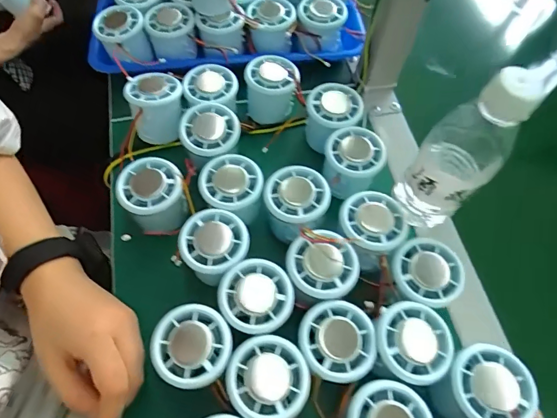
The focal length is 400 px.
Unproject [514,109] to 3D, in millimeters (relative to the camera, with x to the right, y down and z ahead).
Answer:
(155, -65, 261)

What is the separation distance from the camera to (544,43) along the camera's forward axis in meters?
0.856

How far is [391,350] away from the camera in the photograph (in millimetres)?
295

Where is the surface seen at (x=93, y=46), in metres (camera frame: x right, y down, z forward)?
(-0.211, -0.185, 0.439)

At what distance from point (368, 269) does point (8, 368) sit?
306 mm

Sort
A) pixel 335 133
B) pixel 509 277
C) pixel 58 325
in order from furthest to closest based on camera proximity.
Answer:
pixel 509 277, pixel 335 133, pixel 58 325

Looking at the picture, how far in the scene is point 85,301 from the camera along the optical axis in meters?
0.309

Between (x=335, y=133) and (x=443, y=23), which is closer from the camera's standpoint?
(x=335, y=133)

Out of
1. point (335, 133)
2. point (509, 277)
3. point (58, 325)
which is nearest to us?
point (58, 325)

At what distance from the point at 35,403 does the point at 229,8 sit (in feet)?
1.476

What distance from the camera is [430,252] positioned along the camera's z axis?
1.085 feet

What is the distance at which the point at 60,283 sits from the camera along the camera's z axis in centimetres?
31.3

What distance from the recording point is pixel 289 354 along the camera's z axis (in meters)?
0.291

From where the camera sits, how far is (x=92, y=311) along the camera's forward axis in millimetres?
300

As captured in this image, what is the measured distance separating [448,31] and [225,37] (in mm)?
420

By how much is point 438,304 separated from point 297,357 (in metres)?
0.119

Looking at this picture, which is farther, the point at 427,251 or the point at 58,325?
the point at 427,251

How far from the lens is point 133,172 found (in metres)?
0.356

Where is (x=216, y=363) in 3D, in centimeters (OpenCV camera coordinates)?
(-4.5, 11.1, 28.9)

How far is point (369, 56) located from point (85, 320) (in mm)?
375

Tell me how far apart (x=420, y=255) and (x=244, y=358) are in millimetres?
165

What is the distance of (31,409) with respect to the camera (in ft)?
1.209

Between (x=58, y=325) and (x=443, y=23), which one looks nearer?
(x=58, y=325)
